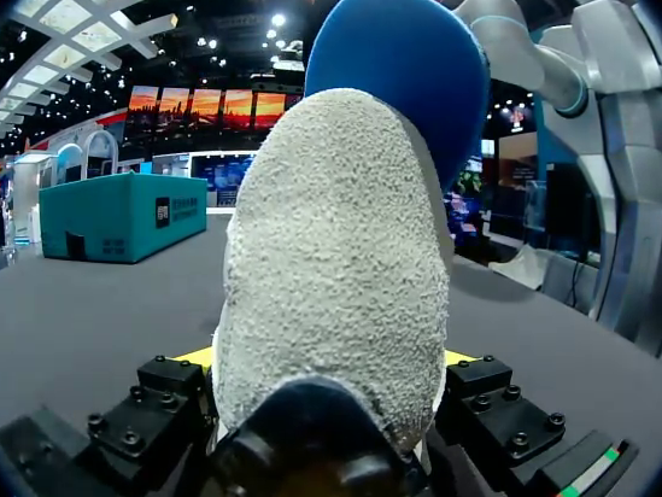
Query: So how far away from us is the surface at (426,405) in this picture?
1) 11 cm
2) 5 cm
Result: 2
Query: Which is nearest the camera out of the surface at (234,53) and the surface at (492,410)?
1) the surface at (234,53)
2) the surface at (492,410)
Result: 2
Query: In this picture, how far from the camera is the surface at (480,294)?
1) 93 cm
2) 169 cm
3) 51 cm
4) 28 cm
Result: 4
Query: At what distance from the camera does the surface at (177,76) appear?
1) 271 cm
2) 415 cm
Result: 2
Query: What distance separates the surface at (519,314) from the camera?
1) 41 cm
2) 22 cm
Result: 2
